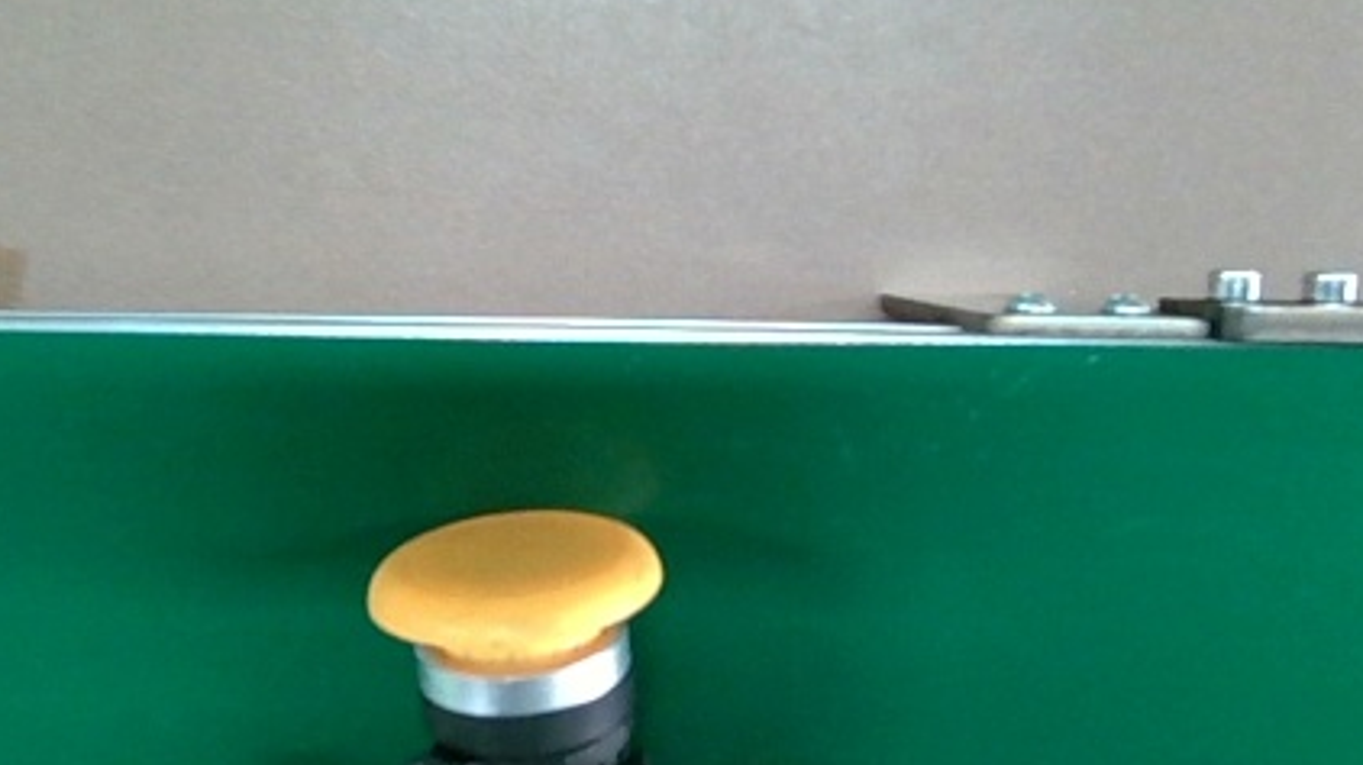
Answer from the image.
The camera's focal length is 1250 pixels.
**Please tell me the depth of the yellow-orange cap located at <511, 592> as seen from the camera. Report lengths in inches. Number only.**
6.5

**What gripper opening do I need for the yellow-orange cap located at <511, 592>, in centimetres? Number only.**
3.9

